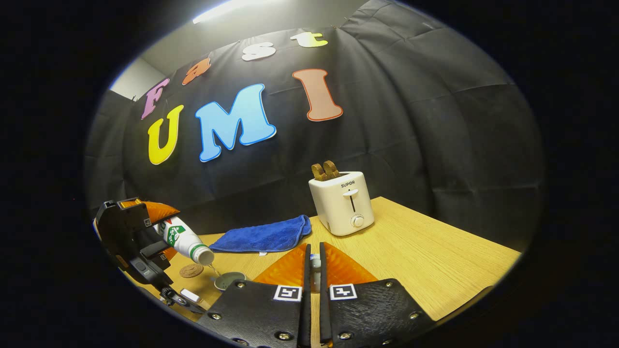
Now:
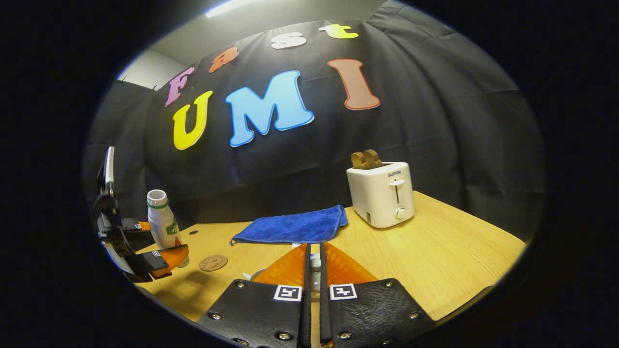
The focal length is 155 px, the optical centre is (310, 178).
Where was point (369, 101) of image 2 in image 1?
[331, 112]
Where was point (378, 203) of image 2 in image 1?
[335, 213]
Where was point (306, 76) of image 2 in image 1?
[271, 88]
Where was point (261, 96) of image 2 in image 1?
[227, 111]
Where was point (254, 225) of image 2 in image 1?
[226, 236]
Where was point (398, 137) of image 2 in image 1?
[361, 145]
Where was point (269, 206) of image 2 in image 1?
[239, 218]
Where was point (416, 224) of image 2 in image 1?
[375, 230]
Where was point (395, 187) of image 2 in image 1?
[350, 197]
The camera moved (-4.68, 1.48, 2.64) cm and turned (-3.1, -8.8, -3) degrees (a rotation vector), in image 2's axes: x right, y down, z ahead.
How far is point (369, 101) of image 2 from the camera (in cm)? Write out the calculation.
In image 1: (331, 112)
Lens distortion: too large to triangulate
Estimated depth ~ 55.0 cm
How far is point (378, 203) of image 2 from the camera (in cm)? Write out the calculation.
In image 1: (335, 213)
Lens distortion: too large to triangulate
Estimated depth ~ 32.5 cm
